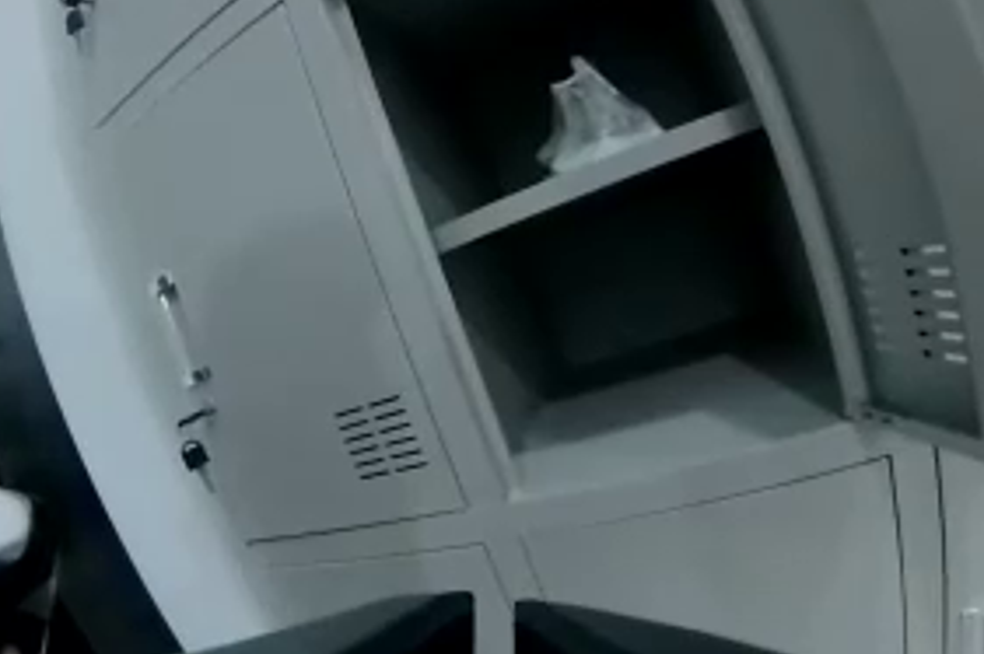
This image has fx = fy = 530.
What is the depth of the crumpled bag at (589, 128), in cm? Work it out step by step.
Real size ≈ 8.2 cm
Edge pixels: (551, 173), (620, 93)
Size in the image = sqrt((620 - 551)^2 + (173 - 93)^2) = 106 px
Distance = focal length * real size / size in the image = 530 * 8.2 / 106 = 41.0 cm
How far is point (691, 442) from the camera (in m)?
0.375
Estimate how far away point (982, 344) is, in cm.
18.7
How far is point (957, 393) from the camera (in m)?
0.216
